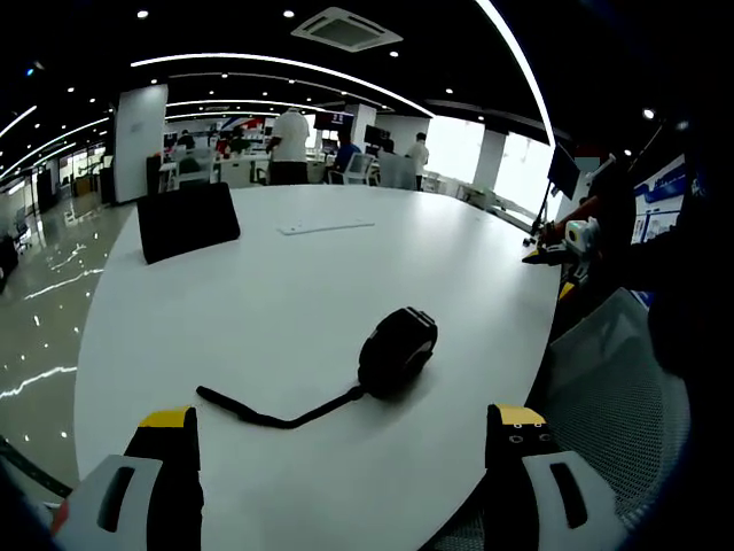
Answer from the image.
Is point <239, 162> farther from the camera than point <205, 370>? yes
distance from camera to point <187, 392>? About 19.7 cm from the camera.
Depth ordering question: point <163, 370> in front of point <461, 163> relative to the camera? yes
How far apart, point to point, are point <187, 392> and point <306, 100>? Roughly 787.1 cm.
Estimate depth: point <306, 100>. Somewhere near 549.0 cm.
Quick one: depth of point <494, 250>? Estimated at 75.4 cm.
